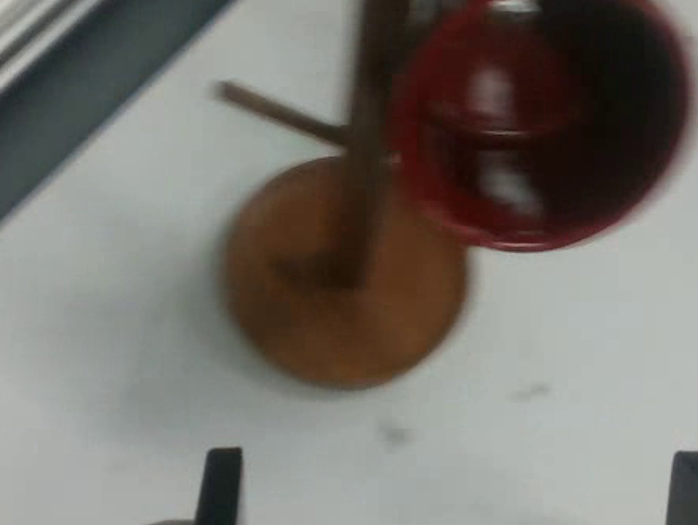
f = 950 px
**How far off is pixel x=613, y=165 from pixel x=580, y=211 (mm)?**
Roughly 21 millimeters.

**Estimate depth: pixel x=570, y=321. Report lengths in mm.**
Somewhere near 564 millimeters.

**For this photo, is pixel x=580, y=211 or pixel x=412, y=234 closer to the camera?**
Looks like pixel x=580, y=211.

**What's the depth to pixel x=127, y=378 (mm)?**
Looks like 530 millimeters.

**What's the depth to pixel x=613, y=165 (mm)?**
364 millimeters from the camera.

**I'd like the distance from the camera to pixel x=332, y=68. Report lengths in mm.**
The depth is 643 millimeters.

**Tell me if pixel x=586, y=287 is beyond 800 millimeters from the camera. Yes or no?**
No.

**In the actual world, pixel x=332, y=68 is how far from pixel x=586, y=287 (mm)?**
It's about 219 millimeters.

